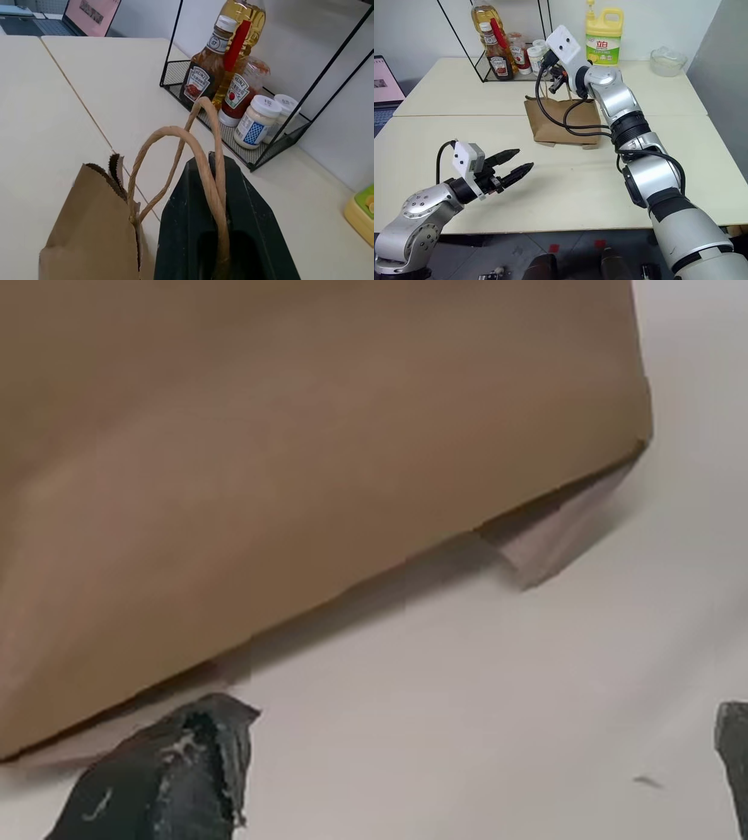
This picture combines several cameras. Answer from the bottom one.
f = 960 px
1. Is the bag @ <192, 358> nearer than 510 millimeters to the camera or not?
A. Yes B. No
A
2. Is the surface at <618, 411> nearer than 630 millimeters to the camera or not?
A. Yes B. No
A
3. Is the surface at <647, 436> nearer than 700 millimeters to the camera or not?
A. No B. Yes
B
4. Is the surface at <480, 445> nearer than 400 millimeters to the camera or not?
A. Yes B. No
A
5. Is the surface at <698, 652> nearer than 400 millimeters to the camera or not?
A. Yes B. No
A
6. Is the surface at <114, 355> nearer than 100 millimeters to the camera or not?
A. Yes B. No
B
